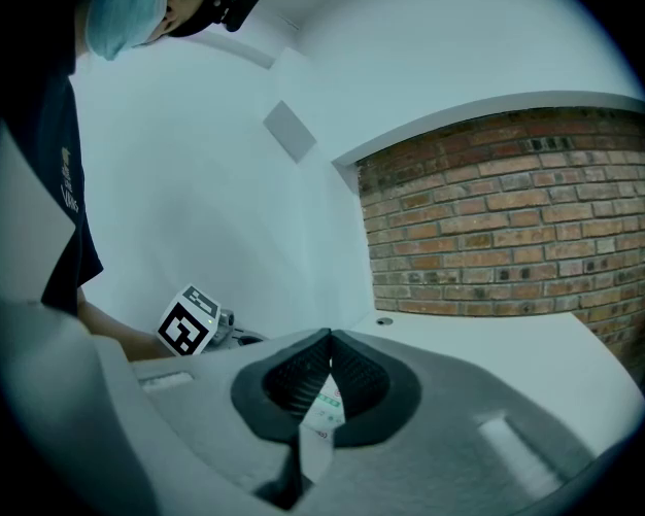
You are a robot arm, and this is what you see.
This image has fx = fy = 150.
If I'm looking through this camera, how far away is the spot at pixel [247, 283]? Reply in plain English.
The photo places the spot at pixel [247, 283] at a depth of 477 mm.
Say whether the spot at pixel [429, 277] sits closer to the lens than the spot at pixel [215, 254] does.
no
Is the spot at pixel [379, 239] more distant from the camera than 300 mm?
yes
